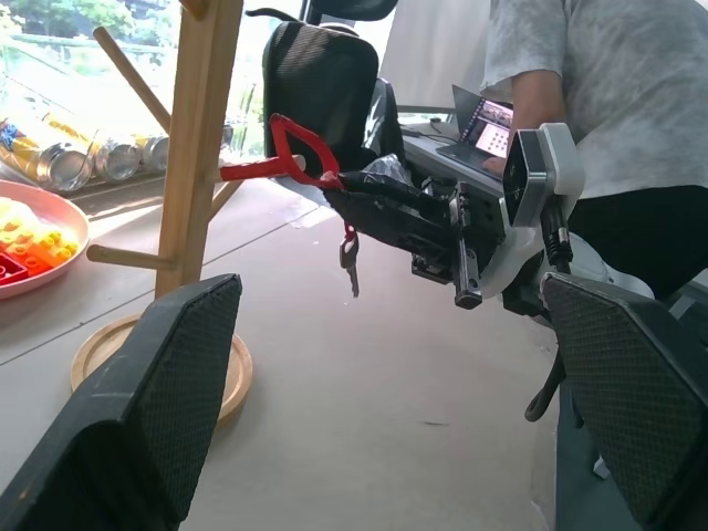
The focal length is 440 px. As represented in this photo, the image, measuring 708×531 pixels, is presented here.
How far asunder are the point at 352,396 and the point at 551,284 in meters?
0.309

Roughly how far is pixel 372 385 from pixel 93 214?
38.0 centimetres

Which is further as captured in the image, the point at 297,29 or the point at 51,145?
the point at 297,29

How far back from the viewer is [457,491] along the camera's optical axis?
0.331 m

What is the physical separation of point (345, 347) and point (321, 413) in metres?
0.091

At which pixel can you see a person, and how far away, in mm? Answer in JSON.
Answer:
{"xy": [620, 101], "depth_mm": 737}

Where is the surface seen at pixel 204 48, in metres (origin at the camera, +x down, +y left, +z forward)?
(-0.111, 0.076, 0.219)

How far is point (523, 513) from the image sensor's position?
33.0 cm

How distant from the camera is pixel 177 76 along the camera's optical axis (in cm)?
22.8

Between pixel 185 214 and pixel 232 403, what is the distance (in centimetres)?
15.0

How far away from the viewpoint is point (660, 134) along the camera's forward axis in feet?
2.354

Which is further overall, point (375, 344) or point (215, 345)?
point (375, 344)

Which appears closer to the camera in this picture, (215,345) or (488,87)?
(215,345)

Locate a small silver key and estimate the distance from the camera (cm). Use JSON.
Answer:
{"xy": [349, 256], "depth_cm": 27.5}

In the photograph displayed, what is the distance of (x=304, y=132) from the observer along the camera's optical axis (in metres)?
0.245

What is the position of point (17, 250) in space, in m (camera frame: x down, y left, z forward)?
(-0.015, 0.295, 0.376)

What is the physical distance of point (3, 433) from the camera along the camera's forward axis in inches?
10.73

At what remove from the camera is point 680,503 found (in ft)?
0.207

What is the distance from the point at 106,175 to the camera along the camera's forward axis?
1.770ft
